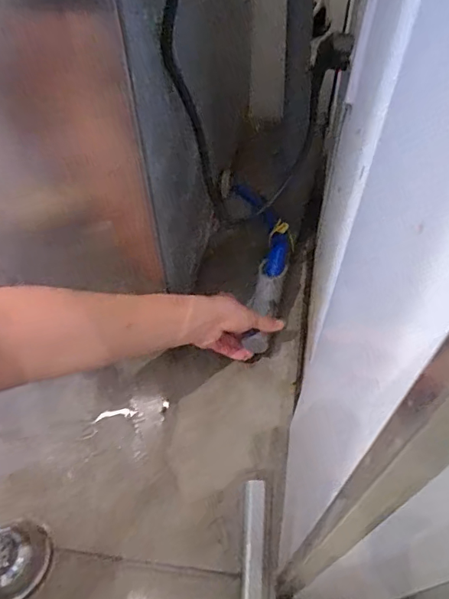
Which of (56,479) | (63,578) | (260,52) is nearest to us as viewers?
(63,578)

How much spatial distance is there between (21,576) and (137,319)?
320 mm

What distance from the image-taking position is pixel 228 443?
661 mm

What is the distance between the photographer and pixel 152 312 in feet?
1.63

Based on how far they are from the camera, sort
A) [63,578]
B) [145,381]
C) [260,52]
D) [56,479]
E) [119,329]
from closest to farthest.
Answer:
[119,329], [63,578], [56,479], [145,381], [260,52]

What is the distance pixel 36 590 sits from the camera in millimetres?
561

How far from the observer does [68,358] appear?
1.426ft

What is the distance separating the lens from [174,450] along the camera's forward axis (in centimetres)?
65.4

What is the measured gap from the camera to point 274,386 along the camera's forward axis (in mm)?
702

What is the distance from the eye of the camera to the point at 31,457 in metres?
0.65

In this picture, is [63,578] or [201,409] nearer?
[63,578]

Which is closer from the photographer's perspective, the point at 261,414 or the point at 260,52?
the point at 261,414

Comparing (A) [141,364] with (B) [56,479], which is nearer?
(B) [56,479]

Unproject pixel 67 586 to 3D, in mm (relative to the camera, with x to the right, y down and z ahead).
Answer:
(-174, 324, 563)

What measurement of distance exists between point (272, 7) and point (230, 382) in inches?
22.17

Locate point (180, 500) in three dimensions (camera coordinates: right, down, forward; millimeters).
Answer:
(-53, 257, 624)

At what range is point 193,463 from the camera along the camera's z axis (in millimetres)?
645

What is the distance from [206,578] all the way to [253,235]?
0.51 metres

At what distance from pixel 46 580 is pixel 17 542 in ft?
0.18

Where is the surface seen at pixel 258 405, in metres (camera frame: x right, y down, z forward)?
(0.051, 0.152, 0.687)

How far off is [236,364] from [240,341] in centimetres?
6.4

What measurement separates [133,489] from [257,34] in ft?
2.27

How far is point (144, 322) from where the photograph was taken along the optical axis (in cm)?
48.8
